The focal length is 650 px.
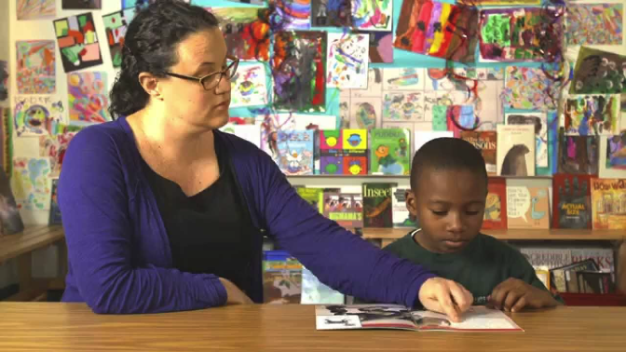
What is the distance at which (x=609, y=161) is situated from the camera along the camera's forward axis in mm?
3314

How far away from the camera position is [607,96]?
3.29 meters

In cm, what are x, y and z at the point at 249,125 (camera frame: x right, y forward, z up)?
(-33, 335, 26)

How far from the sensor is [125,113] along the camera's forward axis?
166cm

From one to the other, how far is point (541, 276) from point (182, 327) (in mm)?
2390

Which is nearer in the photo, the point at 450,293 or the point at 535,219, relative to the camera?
the point at 450,293

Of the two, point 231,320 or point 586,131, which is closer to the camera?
point 231,320

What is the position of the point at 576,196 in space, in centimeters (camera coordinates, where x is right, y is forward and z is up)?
(132, 329, -11)

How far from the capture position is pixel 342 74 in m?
3.33

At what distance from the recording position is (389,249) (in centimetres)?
176

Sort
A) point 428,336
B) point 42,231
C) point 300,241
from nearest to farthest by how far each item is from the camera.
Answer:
point 428,336 → point 300,241 → point 42,231

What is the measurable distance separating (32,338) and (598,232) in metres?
2.82

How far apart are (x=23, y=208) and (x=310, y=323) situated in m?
2.77

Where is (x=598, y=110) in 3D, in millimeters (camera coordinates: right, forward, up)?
(1436, 3293, 330)

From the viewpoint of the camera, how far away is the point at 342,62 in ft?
10.9

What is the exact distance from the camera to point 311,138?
3340 millimetres

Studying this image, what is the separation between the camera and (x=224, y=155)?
64.2 inches

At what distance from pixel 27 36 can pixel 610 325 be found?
10.4ft

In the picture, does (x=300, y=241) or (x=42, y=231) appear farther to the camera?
(x=42, y=231)

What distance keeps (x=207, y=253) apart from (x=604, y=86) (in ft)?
8.34

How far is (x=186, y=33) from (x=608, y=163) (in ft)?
8.39

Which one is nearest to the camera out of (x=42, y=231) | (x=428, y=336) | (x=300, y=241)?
(x=428, y=336)

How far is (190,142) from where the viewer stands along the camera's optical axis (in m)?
1.60
